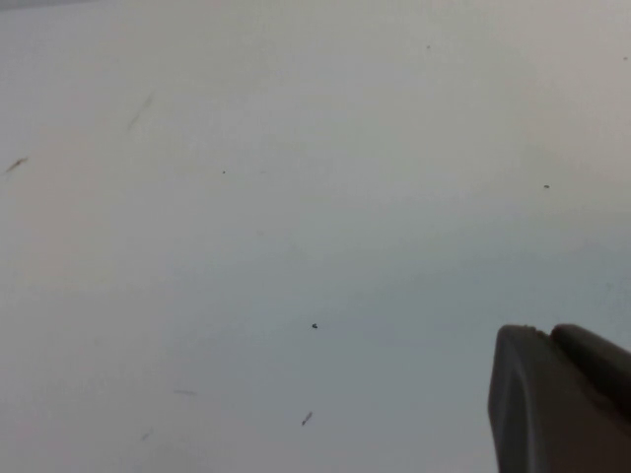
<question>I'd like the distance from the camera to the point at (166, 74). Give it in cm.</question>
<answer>about 41.5 cm</answer>
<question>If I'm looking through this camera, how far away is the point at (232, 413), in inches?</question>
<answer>about 10.0 in</answer>
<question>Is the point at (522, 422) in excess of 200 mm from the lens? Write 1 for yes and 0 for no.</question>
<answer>0</answer>
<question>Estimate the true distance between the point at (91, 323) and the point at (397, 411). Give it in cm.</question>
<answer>about 15.6 cm</answer>
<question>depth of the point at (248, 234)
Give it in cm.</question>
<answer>about 32.0 cm</answer>
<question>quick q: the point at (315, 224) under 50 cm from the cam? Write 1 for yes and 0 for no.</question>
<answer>1</answer>
